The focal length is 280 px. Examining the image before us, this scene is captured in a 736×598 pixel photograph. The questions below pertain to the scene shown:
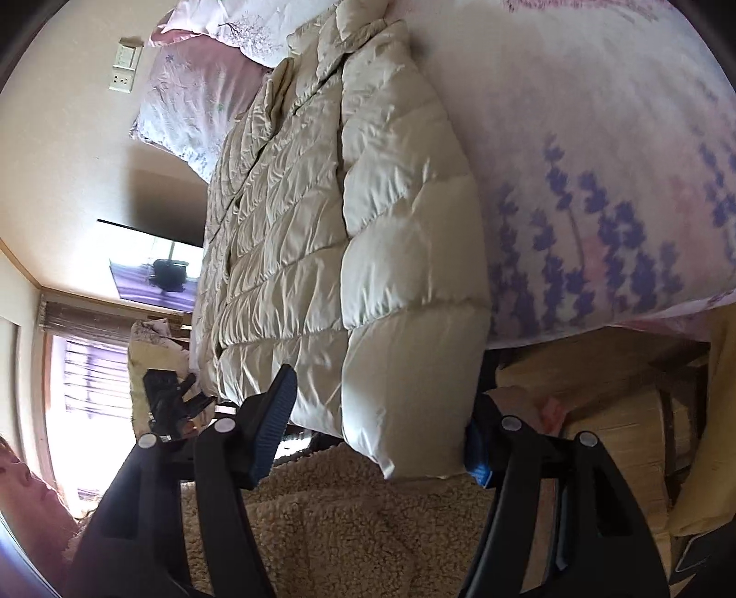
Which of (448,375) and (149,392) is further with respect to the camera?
(149,392)

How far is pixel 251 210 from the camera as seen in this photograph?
243mm

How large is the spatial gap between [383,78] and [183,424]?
22.43 inches

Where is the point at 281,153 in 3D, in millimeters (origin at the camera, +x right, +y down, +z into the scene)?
(-71, -123, 208)

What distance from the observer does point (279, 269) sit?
178 mm

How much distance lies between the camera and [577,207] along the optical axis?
7.0 cm

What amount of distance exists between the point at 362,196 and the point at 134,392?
1052 mm

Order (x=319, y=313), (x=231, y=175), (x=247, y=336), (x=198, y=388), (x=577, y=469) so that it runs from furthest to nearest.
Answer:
(x=198, y=388) > (x=231, y=175) > (x=247, y=336) > (x=319, y=313) > (x=577, y=469)

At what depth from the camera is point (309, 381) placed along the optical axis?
0.133 m

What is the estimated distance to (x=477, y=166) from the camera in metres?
0.103

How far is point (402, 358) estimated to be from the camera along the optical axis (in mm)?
84

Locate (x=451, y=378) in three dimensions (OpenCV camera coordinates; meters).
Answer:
(0.026, 0.024, 0.081)

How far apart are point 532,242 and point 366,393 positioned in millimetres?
76

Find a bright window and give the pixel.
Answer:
(92, 368)

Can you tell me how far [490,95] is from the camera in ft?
0.322

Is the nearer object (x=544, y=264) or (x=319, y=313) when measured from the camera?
(x=544, y=264)

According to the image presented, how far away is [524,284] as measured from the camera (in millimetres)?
84

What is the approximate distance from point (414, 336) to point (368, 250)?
3.8cm
